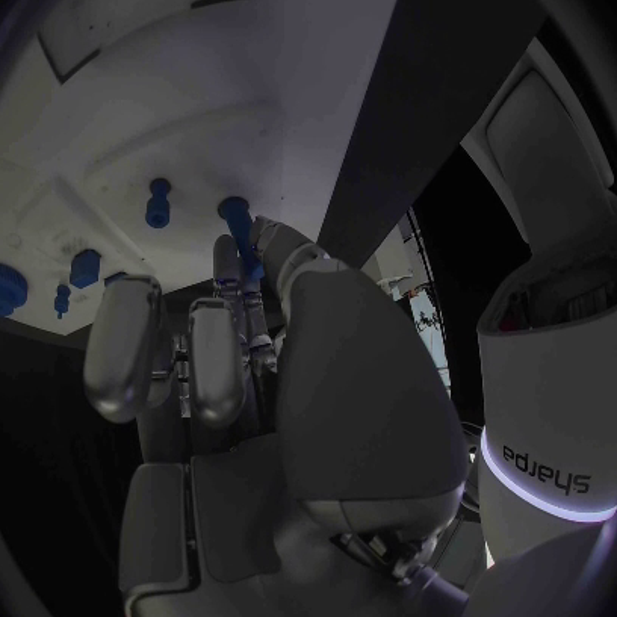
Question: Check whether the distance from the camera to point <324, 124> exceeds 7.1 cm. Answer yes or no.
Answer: Yes.

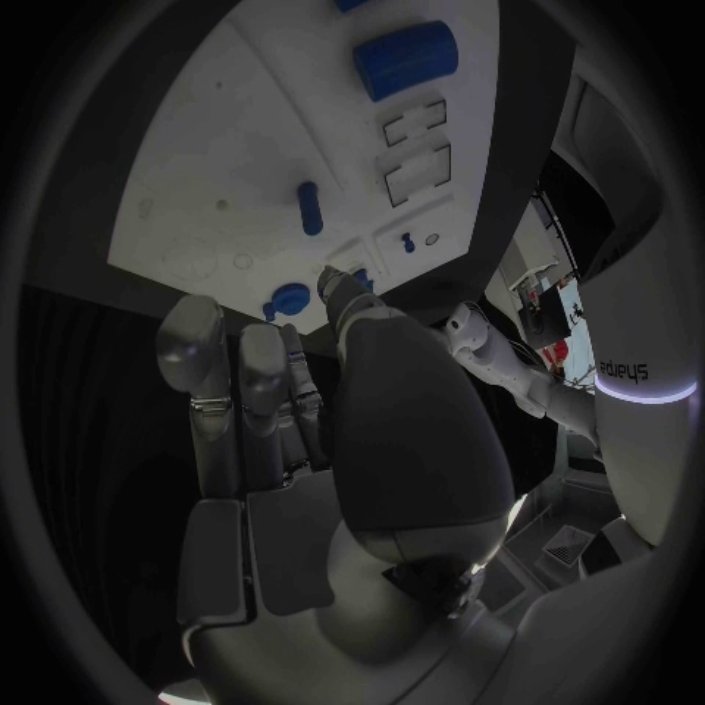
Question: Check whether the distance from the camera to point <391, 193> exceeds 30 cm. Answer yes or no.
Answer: No.

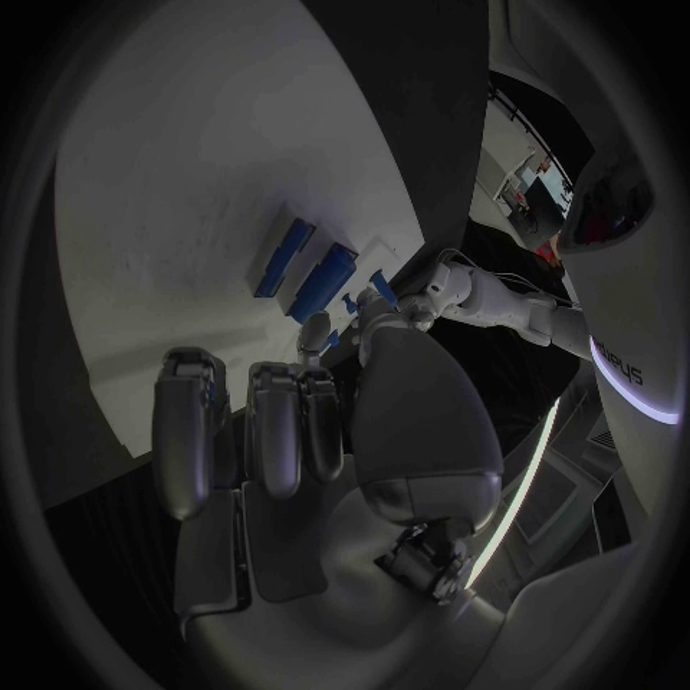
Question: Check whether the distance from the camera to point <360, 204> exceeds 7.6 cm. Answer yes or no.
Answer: Yes.

